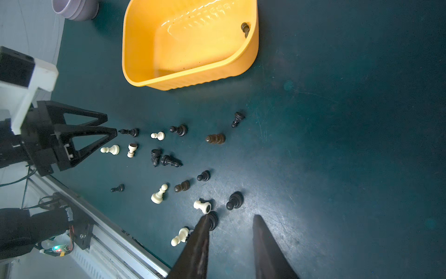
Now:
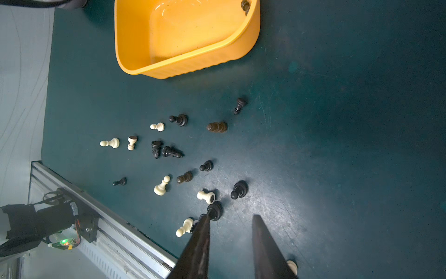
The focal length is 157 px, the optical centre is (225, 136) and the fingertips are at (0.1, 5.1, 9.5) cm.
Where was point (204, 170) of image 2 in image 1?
[202, 179]
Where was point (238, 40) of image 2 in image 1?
[238, 60]
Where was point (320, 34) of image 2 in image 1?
[314, 57]
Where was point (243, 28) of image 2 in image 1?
[242, 49]
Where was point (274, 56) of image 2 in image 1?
[271, 75]
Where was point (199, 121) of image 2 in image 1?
[198, 132]
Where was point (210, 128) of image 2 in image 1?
[208, 140]
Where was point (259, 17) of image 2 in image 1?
[257, 39]
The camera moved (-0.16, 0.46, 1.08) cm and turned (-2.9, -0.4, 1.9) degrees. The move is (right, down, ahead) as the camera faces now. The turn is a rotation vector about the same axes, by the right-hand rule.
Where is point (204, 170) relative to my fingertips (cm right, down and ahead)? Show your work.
In image 1: (202, 179)
Lens distortion: small
Without the rotation = (202, 179) rotated by (2.9, 0.4, -1.9) degrees = (205, 171)
Disparity in x = 205 - 204 = 1 px, too small to triangulate
Depth by eye ≈ 25.3 cm
Right of the camera ≈ -3.4 cm
Down from the camera ≈ 5.0 cm
From the fingertips = (right, down, depth) - fingertips = (-3.4, 5.0, 25.3) - (0.1, 5.1, 9.5) = (-3.5, -0.1, 15.8) cm
Between the fingers? no
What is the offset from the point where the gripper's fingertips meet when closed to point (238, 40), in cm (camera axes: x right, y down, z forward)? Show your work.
In image 1: (238, 60)
Lens distortion: small, but non-square pixels can throw off triangulation
Depth by eye ≈ 19.1 cm
Right of the camera ≈ 1.6 cm
Down from the camera ≈ -10.9 cm
From the fingertips = (right, down, depth) - fingertips = (1.6, -10.9, 19.1) - (0.1, 5.1, 9.5) = (1.5, -16.0, 9.6) cm
Between the fingers? no
